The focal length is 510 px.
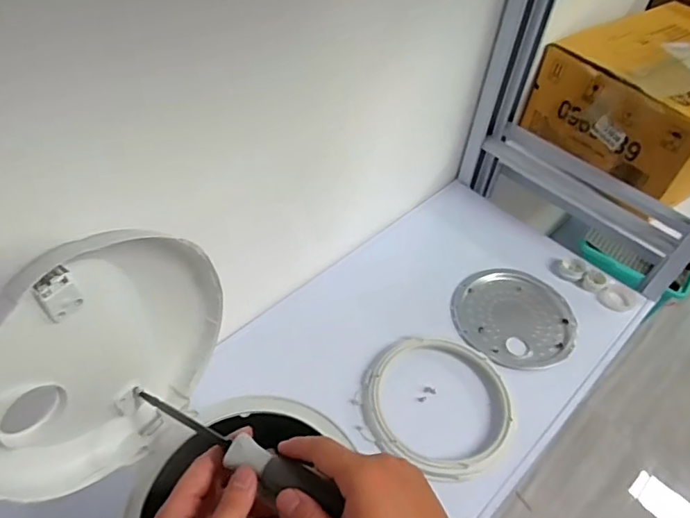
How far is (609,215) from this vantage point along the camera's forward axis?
2.919ft

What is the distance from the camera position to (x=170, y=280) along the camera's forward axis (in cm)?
42.8

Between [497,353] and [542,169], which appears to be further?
[542,169]

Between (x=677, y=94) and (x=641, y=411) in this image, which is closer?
(x=677, y=94)

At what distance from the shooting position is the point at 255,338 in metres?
0.84

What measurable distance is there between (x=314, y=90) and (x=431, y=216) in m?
0.30

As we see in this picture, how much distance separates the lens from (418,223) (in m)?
0.91

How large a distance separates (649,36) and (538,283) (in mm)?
581

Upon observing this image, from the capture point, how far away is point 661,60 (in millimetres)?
1001

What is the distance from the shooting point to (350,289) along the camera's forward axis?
2.829 ft

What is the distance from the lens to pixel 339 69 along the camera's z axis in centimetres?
80.6

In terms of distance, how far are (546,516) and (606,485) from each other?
8.02 inches

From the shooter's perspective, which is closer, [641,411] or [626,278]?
[626,278]

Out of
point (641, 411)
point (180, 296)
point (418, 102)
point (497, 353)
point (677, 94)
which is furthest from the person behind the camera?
point (641, 411)

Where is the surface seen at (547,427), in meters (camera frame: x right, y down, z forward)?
(0.274, 0.228, 0.696)

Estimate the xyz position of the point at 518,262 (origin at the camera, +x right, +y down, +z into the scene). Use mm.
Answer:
(298, 7, 880)

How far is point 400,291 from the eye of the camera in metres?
0.86

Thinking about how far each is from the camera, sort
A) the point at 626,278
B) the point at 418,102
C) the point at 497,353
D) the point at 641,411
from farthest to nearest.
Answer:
the point at 641,411, the point at 626,278, the point at 418,102, the point at 497,353

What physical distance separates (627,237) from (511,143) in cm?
27.9

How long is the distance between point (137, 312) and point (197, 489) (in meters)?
0.15

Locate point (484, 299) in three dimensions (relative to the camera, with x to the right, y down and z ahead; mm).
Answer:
(221, 64, 814)

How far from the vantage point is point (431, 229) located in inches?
35.45

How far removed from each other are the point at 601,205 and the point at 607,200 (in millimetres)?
12
